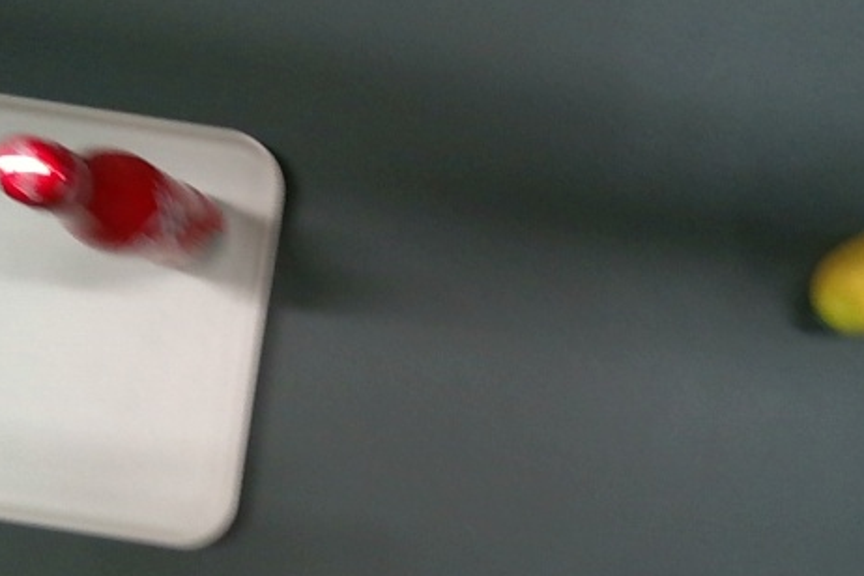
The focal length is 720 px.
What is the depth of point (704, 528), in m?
0.480
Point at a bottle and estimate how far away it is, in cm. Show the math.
Pixel: (115, 201)
Opposite edges: (82, 239), (126, 152)
Size in pixels = √((126 - 82)² + (239 - 152)²) = 97 px
True size ≈ 4.6 cm
Distance from the camera = focal length × true size / size in pixels = 720 × 4.6 / 97 = 34.1 cm
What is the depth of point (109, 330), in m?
0.464
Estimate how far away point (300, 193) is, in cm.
46.5
